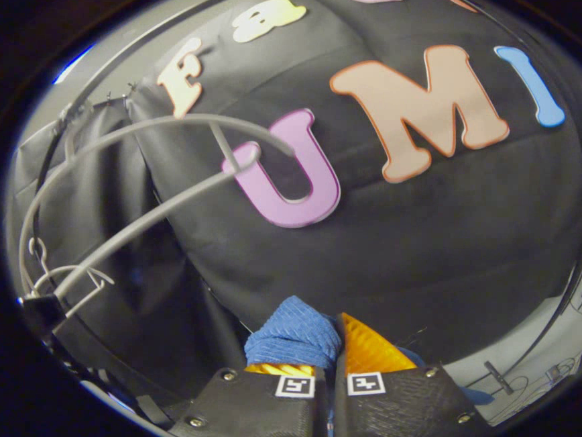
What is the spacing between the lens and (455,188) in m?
0.363

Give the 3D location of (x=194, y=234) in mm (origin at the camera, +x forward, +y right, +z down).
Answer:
(691, -335, 58)

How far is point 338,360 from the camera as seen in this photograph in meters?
0.080

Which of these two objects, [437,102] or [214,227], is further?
[214,227]

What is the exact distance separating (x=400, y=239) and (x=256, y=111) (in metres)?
0.497

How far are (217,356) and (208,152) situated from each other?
865mm

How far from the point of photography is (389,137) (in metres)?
0.378

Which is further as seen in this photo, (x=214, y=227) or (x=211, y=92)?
(x=214, y=227)

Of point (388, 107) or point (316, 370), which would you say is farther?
point (388, 107)

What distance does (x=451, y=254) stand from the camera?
41.2cm

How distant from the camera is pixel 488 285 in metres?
0.386

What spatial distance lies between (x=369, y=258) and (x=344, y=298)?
0.172m

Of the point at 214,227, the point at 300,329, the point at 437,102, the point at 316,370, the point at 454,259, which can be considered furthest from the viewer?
the point at 214,227

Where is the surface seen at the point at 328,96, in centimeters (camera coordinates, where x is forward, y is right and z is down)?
(39.1, 6.7, -30.0)

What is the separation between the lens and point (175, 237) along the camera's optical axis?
72.2 cm

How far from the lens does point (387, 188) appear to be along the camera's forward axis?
0.431 metres

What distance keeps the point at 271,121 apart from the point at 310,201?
0.782ft

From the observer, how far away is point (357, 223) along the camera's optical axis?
1.601 feet

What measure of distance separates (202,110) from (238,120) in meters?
0.150

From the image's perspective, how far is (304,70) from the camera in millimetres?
383

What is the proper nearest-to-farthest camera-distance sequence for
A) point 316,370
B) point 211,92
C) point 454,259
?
point 316,370 < point 454,259 < point 211,92

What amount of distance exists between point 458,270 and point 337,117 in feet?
1.694

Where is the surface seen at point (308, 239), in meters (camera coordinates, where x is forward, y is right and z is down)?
(0.551, 0.045, 0.063)
